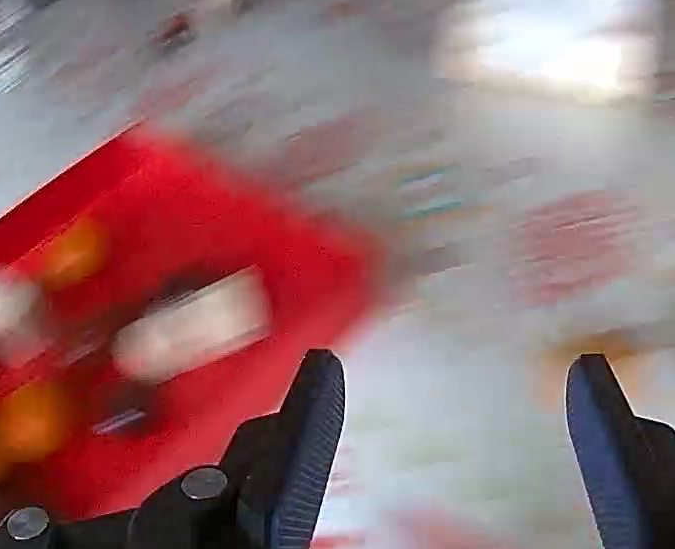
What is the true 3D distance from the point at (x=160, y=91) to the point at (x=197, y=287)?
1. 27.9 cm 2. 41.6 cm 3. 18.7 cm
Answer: 1
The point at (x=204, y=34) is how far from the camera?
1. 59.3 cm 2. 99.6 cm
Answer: 1
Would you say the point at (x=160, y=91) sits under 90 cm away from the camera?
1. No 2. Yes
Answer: 2
